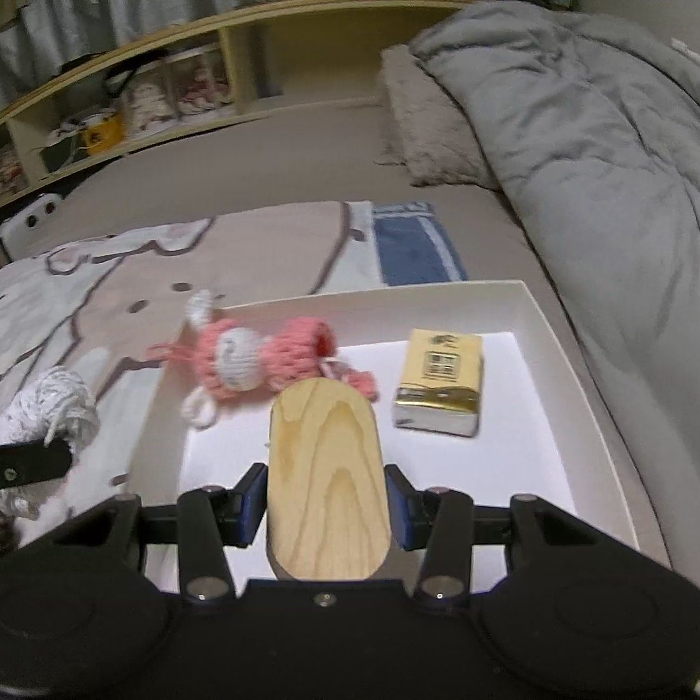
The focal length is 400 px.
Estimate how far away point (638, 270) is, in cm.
24.2
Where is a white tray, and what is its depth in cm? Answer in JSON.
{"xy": [539, 441], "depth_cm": 23.3}
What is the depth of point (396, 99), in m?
0.567
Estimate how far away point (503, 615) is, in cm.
4.6
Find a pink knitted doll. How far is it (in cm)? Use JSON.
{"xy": [231, 358], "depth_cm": 25.8}
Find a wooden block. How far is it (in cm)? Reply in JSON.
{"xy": [327, 506], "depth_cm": 11.0}
